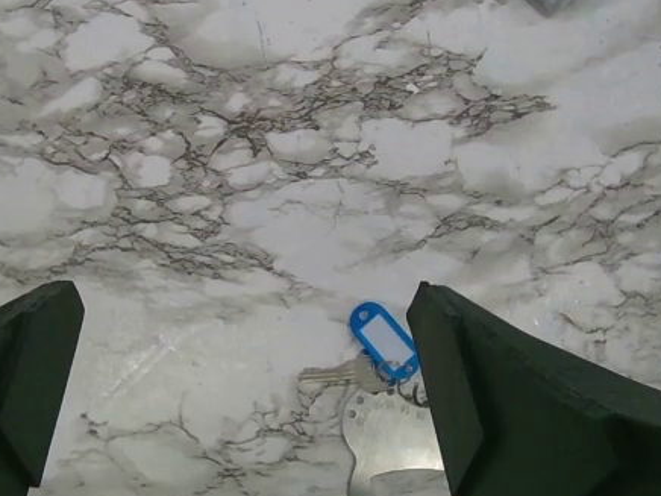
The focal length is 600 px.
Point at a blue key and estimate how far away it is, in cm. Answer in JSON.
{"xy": [390, 345], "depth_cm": 32.4}
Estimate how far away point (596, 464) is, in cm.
6.9
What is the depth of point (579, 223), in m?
0.356
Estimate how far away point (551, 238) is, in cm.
35.3
